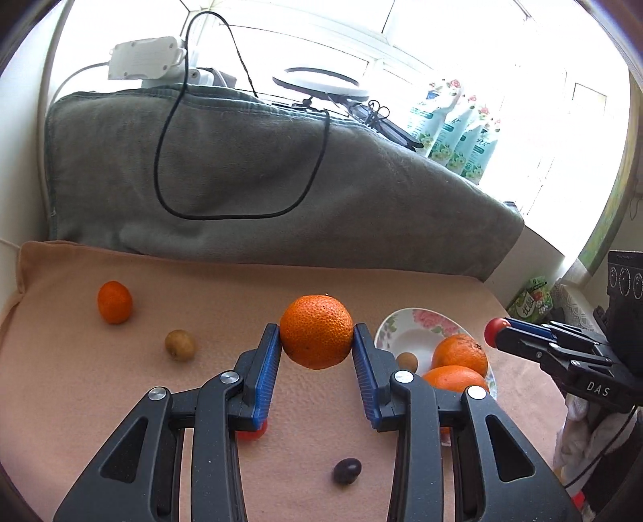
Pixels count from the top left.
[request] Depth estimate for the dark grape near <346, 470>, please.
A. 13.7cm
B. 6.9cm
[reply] A.
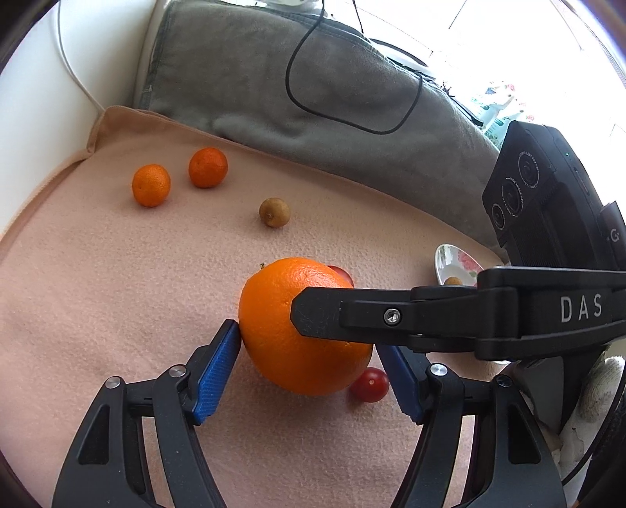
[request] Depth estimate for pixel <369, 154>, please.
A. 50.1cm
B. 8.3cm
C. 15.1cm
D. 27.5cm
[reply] D.
